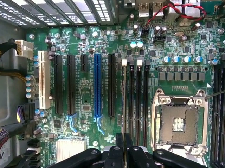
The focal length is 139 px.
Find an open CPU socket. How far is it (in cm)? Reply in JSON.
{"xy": [177, 120], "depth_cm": 19.6}
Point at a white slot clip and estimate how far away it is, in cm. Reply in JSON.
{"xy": [123, 63], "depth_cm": 18.3}
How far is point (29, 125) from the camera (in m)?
0.208
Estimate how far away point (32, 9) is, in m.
0.157
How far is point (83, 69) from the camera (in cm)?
20.1
